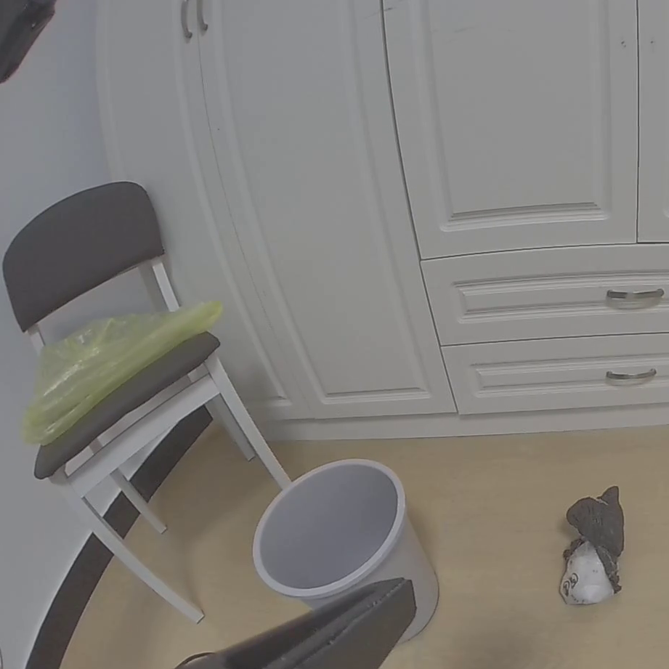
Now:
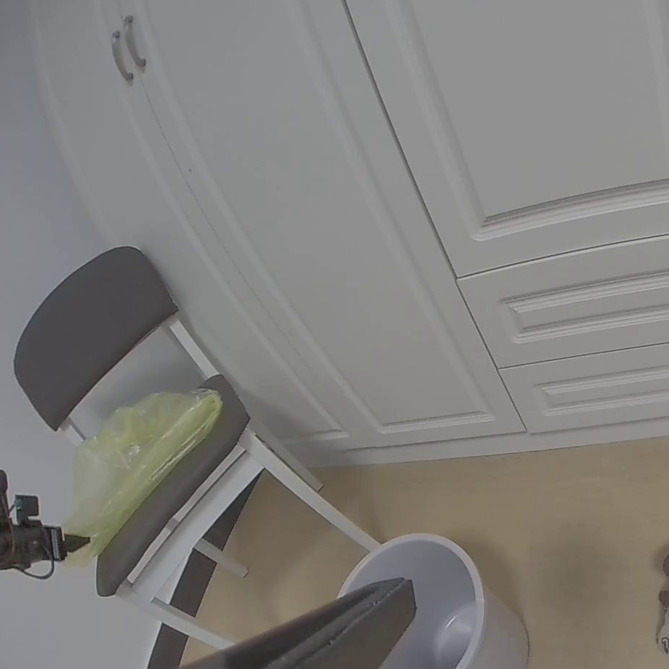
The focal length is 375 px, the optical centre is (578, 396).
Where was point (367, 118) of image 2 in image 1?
[379, 122]
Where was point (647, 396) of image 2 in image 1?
[565, 387]
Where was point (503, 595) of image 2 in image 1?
[419, 551]
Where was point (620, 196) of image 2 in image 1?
[556, 211]
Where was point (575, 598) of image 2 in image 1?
[486, 554]
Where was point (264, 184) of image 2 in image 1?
[280, 155]
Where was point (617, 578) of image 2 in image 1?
[526, 539]
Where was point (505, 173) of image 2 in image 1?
[474, 181]
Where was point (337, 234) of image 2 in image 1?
[330, 208]
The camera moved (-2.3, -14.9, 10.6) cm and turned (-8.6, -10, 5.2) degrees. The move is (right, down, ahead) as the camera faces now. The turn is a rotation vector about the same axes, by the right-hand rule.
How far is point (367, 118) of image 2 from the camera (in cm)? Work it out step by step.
Match in image 1: (379, 122)
Lens distortion: too large to triangulate
Depth: about 36.4 cm
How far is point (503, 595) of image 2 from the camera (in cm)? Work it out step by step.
Match in image 1: (419, 551)
Lens distortion: too large to triangulate
Depth: about 62.5 cm
